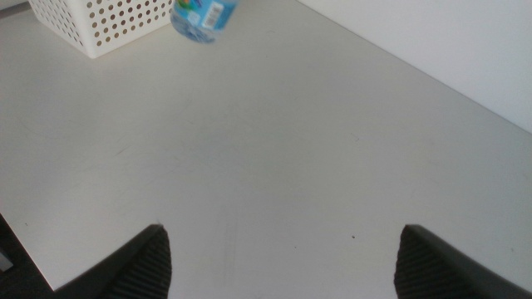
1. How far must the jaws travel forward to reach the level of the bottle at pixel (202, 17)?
331 mm
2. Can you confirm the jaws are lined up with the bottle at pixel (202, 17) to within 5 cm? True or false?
false
